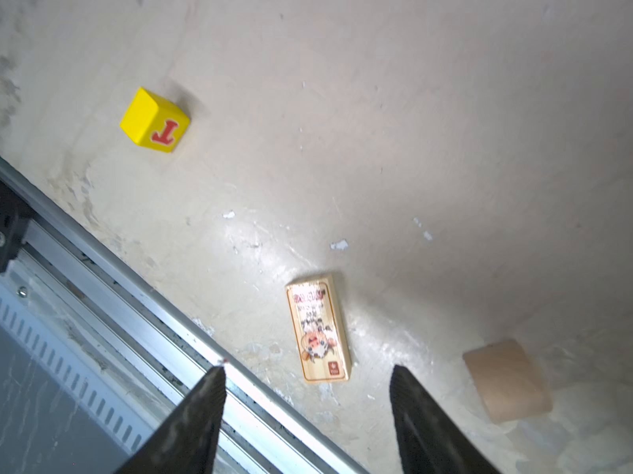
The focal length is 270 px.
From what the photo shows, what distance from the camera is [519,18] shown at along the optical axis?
13.9 centimetres

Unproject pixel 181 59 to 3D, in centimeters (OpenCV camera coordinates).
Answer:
(-9.6, -11.8, 18.5)

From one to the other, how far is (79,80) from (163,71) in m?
0.082

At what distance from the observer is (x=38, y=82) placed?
219mm

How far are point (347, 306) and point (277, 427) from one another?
102 millimetres

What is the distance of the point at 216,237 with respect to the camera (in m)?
0.191

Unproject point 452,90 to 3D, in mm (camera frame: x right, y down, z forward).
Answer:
(74, -76, 149)

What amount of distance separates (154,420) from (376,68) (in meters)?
0.291

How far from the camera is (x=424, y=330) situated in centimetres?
16.4

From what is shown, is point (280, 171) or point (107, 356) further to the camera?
point (107, 356)

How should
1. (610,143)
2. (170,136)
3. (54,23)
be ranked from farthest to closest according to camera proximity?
(54,23), (170,136), (610,143)

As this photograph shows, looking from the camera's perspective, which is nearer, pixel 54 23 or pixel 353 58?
pixel 353 58

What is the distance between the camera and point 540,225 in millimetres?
145

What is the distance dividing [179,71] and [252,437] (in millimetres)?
256

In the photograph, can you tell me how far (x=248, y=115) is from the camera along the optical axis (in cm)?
17.7

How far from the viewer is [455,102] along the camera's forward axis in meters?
0.149

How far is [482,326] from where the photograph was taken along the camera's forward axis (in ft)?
0.512

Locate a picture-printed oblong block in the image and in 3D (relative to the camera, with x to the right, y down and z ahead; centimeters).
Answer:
(319, 328), at (0.2, 5.2, 16.4)
